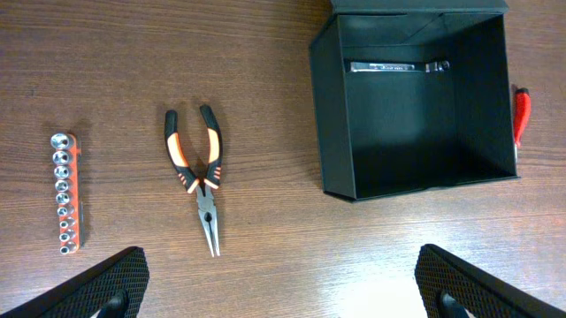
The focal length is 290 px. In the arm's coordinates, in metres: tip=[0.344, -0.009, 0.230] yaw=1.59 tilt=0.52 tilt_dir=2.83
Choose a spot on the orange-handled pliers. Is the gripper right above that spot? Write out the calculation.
Orange-handled pliers: at (191, 182)
Spot straight below the gripper: (244, 194)
Offset right in the image ≈ -0.057 m
Offset up in the image ≈ 0.014 m
Image right, in the arm's axes = (cos(yaw), sin(yaw)) = (cos(1.59), sin(1.59)) = (-0.019, 1.000)
Image up, in the arm's axes = (-sin(yaw), cos(yaw)) = (-1.000, -0.019)
Move = offset right * image right + offset up * image up = -0.057 * (-0.019, 1.000) + 0.014 * (-1.000, -0.019) = (-0.013, -0.057) m
Target = tip + move = (0.344, -0.009) + (-0.013, -0.057) = (0.331, -0.066) m
Length of the move = sqrt((-0.013)^2 + (-0.057)^2) = 0.058 m
Lined up (within 0.02 m)? 0.058 >= 0.02, so no
